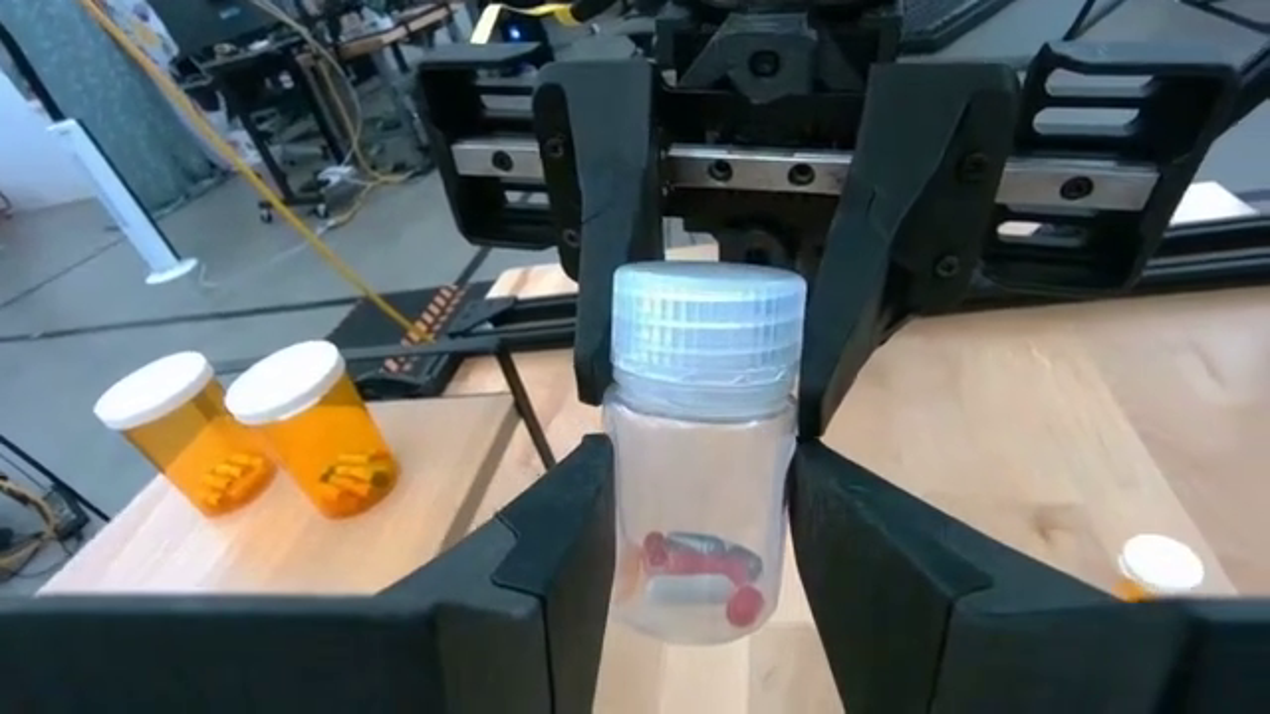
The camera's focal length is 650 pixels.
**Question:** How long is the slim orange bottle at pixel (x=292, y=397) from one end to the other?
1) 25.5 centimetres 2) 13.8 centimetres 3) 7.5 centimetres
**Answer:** 3

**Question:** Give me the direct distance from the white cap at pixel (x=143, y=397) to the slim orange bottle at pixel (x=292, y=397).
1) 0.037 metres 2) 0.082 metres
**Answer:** 2

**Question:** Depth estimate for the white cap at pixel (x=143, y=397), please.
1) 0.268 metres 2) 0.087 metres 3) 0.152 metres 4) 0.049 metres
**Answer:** 1

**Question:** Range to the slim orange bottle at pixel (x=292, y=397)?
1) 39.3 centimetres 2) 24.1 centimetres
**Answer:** 2

